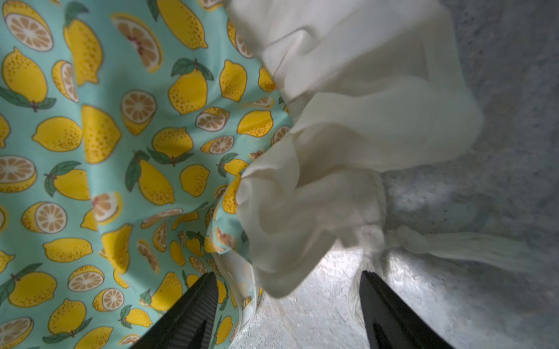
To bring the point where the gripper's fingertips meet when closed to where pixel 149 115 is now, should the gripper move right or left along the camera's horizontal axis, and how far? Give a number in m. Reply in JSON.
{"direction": "left", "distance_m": 0.067}

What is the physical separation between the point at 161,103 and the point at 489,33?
14.3cm

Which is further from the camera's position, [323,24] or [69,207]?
[69,207]

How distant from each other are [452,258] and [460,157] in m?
0.04

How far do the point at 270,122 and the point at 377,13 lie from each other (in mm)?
65

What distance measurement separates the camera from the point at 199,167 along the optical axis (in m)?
0.12

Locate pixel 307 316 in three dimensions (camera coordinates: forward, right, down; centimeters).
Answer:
(14.6, 1.9, 10.0)

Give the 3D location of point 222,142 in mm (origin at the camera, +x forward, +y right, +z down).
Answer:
(117, -35, -17)

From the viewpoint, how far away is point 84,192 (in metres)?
0.14

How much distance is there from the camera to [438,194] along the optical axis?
90 mm

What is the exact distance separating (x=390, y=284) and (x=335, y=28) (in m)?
0.12

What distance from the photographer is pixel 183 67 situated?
10.0cm

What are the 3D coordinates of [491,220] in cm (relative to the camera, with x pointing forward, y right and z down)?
(8.1, 8.8, 1.8)

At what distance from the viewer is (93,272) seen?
5.87 inches

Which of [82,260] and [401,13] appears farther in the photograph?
[82,260]

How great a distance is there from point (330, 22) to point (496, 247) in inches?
4.54

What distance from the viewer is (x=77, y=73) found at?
80mm

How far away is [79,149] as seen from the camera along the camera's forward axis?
0.14 metres

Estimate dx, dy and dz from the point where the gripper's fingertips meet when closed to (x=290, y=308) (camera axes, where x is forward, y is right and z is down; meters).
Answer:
(0.060, 0.007, 0.049)

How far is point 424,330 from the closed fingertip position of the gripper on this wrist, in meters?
0.06

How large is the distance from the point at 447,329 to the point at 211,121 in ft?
0.53

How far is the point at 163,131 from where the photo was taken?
0.345 ft

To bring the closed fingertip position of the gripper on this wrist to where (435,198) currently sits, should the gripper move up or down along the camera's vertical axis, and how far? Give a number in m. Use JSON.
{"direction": "up", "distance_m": 0.040}

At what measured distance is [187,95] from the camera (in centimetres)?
10.4
